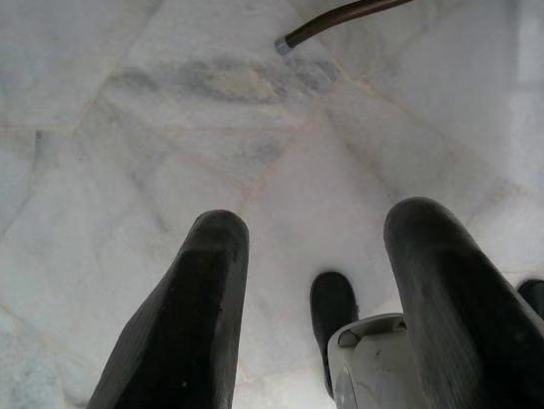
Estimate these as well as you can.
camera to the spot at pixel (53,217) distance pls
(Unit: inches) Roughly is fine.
Around 27 inches
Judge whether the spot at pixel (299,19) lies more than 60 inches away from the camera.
Nope
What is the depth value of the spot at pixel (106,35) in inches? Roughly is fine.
Around 27 inches
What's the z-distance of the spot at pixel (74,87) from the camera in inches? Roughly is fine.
Around 27 inches
